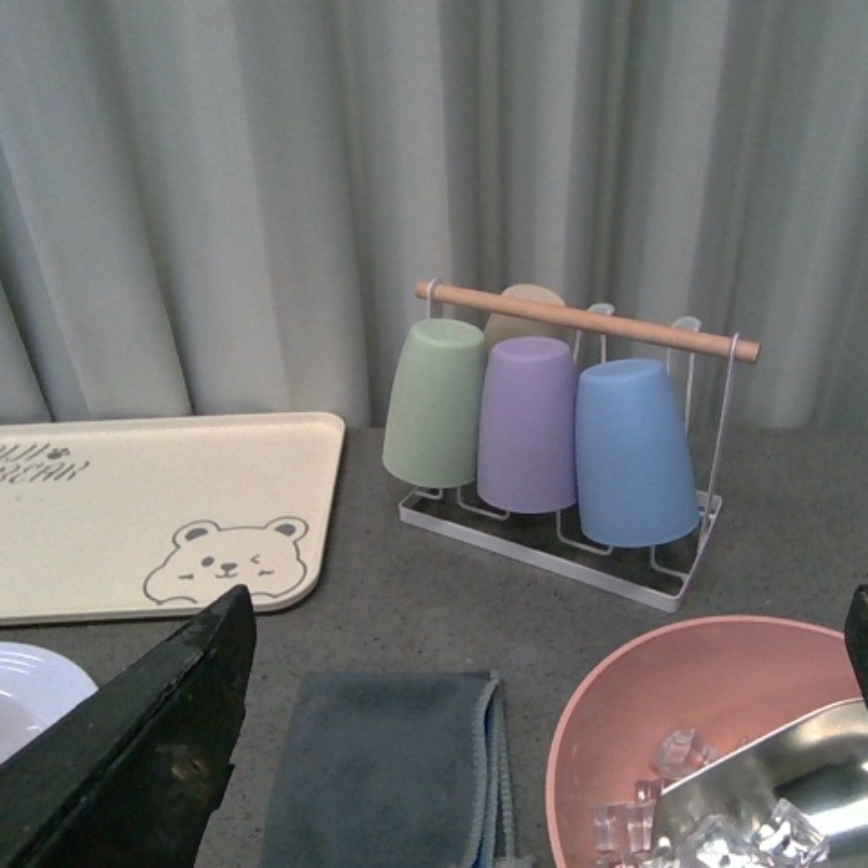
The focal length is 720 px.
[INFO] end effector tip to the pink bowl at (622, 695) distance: 26.6 cm.
